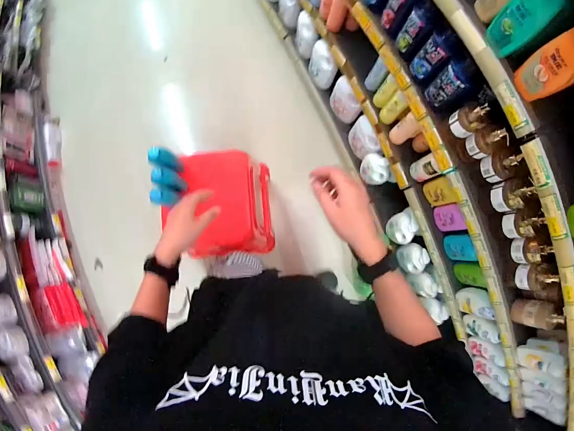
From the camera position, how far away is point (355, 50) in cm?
151.1

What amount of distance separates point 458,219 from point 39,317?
1657 mm

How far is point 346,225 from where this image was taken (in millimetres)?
422

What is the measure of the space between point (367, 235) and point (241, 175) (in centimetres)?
59.3

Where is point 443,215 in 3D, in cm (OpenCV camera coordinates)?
(49.8, 0.6, 92.9)

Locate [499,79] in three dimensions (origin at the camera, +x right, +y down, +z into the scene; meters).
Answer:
(0.388, -0.237, 0.441)

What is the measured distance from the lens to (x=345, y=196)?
16.64 inches

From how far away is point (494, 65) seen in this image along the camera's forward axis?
1.433ft

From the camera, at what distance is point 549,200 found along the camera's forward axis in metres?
0.433

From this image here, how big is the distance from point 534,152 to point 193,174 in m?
0.895

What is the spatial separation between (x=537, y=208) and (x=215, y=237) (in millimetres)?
899

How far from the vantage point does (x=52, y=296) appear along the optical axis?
1.079 m

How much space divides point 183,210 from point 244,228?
1.509 feet

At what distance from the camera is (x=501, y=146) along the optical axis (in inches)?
22.78

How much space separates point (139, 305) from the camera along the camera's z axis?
417 millimetres

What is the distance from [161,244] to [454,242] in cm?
87.9

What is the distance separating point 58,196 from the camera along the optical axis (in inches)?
52.01

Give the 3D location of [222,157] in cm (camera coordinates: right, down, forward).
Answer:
(-19.5, -17.3, 93.6)
